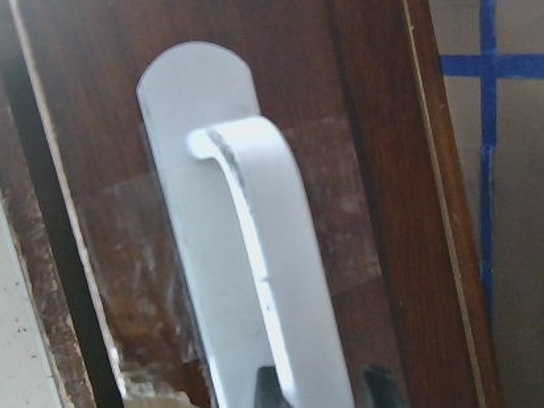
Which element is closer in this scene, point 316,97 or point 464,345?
point 316,97

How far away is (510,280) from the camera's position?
289mm

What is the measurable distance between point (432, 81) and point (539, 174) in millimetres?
69

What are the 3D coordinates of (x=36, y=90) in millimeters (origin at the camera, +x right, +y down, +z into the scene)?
(-53, -26, 143)

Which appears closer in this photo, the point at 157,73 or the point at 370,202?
the point at 157,73

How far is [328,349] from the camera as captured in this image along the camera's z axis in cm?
12.7

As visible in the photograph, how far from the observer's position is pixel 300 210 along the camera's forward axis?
126 mm

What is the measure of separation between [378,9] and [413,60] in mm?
28

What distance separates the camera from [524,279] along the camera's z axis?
281 millimetres

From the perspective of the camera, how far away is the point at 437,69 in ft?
0.973

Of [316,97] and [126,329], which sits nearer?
[126,329]

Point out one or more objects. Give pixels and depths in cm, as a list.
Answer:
- long white bar handle [284, 322]: 12.3 cm

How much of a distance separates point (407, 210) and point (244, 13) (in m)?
0.158

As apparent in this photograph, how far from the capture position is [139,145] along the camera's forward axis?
14.8cm

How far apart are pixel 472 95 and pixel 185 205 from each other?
184 millimetres

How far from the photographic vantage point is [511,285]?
28.9 cm

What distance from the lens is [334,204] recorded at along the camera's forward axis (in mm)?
172

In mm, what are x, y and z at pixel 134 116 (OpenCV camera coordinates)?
(-32, -20, 147)
